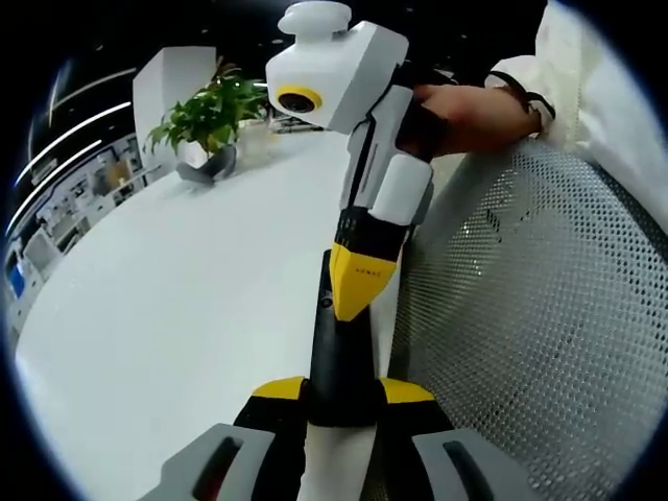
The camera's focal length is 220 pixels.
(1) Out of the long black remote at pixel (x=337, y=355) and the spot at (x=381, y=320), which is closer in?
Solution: the long black remote at pixel (x=337, y=355)
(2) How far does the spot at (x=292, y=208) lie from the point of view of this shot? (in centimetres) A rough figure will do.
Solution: approx. 32 cm
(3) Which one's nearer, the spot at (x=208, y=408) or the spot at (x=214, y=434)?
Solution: the spot at (x=214, y=434)
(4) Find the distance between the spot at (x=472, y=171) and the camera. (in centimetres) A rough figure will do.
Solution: approx. 16 cm
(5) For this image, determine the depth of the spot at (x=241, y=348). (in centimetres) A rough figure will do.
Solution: approx. 14 cm
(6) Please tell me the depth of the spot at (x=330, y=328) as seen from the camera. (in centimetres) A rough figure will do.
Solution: approx. 14 cm
